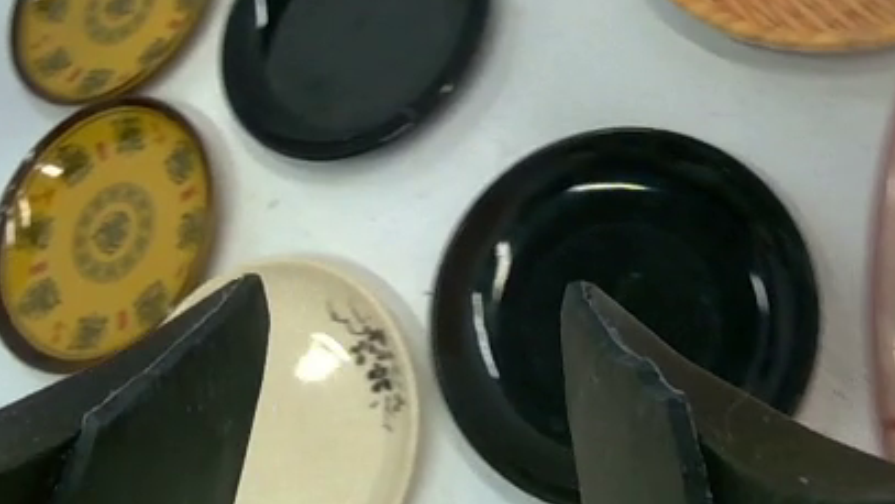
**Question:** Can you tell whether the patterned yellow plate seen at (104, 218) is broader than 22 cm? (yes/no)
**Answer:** No

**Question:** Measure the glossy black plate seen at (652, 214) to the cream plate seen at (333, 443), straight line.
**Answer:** 16.8 cm

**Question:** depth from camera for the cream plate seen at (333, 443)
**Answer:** 37.4 cm

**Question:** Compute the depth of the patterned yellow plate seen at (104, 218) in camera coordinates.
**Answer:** 46.5 cm

